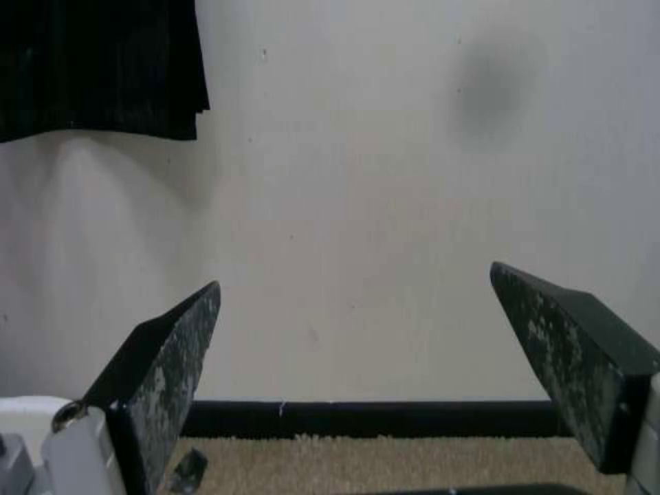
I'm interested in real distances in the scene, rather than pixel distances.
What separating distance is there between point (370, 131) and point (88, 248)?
415 mm

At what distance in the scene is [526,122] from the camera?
43.1cm

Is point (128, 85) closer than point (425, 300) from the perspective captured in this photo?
Yes

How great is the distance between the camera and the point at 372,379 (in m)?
0.56

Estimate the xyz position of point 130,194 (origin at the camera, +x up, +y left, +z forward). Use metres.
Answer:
(0.055, 0.268, 0.449)

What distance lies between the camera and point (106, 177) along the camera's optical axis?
0.44 metres

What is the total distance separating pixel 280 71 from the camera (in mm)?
404

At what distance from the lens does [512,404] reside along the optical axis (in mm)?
580

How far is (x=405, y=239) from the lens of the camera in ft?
1.58

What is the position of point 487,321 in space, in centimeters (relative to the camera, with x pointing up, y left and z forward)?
(-8.7, -25.4, 52.9)

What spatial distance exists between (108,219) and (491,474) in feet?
2.09

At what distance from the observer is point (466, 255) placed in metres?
0.49

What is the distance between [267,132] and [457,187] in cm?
26.3

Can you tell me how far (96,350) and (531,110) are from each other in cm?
69.0

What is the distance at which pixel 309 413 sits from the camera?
1.879ft

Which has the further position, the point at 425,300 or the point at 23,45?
the point at 425,300

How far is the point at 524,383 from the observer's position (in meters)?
0.57

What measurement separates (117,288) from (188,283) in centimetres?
10.8

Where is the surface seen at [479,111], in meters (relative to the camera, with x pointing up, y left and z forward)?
(0.133, -0.194, 0.425)

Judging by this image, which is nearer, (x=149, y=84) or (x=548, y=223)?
(x=149, y=84)

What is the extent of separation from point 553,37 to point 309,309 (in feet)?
1.37
